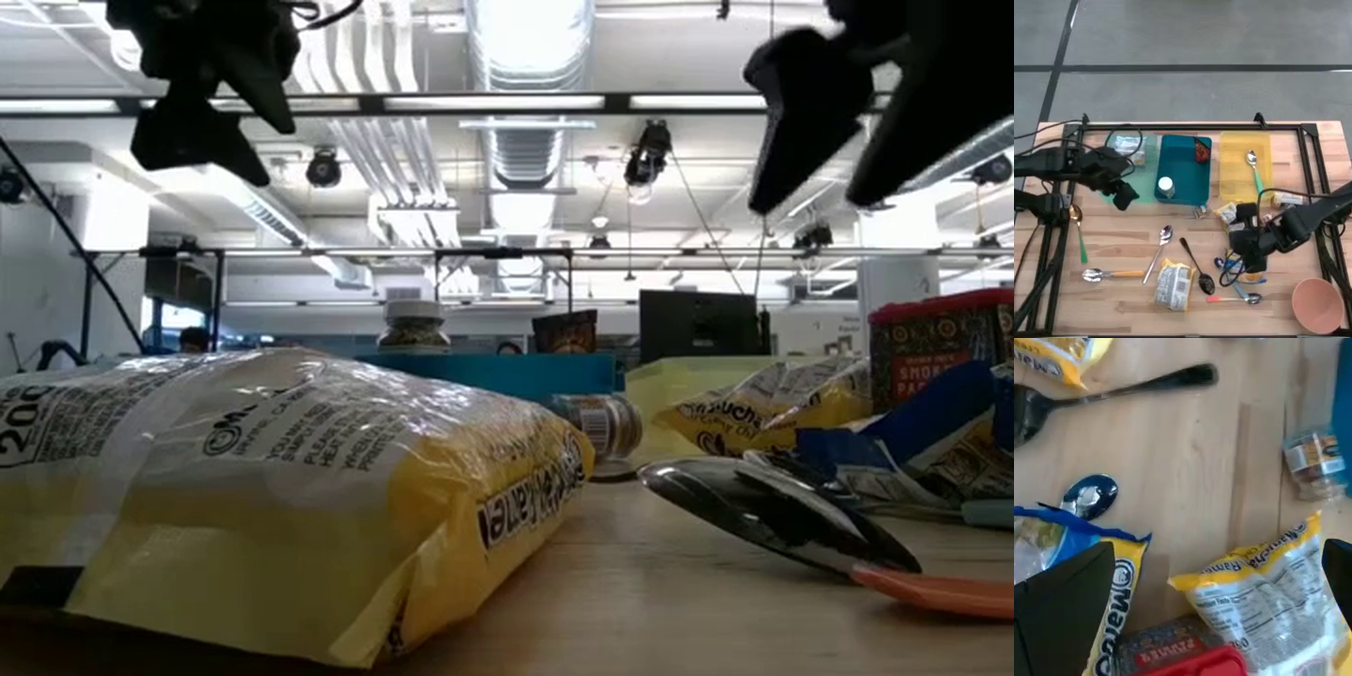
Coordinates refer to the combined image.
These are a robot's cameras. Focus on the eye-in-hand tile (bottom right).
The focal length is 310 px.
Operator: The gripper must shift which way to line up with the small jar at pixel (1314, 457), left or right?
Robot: Right for the small jar at pixel (1314, 457).
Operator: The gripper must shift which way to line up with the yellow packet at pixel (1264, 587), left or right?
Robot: Right for the yellow packet at pixel (1264, 587).
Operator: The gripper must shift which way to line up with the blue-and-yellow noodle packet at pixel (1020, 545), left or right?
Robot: Left for the blue-and-yellow noodle packet at pixel (1020, 545).
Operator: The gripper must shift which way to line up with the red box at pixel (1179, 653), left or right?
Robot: Left for the red box at pixel (1179, 653).
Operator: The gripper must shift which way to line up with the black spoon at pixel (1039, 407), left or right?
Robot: Left for the black spoon at pixel (1039, 407).
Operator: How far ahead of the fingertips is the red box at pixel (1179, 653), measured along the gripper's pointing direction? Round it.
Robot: 3 centimetres more.
